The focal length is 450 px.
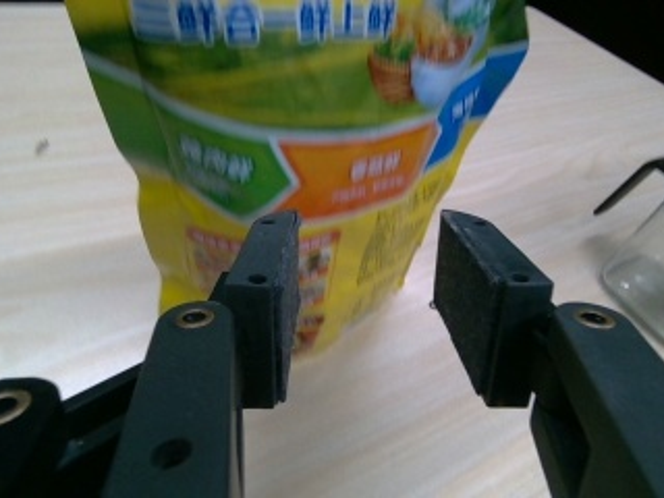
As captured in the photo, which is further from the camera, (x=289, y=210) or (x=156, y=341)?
(x=289, y=210)

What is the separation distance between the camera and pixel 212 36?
3.88 inches

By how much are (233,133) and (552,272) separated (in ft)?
0.83

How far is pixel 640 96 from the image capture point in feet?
1.73

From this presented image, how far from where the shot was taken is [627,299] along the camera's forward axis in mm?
274

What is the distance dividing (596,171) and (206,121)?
15.36 inches

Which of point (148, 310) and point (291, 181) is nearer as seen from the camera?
point (291, 181)

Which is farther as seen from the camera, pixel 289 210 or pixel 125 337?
pixel 125 337

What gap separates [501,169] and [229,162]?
30.2 cm

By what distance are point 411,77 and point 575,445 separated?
0.10m

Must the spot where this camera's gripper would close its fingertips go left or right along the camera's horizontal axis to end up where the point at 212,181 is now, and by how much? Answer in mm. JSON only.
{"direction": "left", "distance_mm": 44}

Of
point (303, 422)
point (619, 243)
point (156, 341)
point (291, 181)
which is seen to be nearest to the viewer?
point (156, 341)

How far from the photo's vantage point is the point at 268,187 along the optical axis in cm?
12.5

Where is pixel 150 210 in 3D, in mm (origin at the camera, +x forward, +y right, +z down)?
(140, -56, -12)

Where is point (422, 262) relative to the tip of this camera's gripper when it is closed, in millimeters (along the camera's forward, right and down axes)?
(168, 44, 6)

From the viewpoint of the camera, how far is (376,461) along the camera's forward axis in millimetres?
195

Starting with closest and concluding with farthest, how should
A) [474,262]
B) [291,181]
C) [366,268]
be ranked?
[474,262] < [291,181] < [366,268]

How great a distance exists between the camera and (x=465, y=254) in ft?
0.31

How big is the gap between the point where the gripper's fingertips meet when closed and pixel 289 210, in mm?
35

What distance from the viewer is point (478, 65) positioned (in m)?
0.15

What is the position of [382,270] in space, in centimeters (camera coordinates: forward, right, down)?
(18.8, 2.1, 0.9)

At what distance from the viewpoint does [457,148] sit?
176mm

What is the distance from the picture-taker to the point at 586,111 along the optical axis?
472 millimetres

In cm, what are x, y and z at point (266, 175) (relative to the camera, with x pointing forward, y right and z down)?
(12.2, -1.8, -2.0)

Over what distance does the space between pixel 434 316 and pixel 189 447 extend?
21.6cm

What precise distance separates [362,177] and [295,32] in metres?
0.05

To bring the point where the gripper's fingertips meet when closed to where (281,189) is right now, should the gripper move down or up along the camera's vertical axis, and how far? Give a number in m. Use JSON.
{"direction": "up", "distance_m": 0.019}
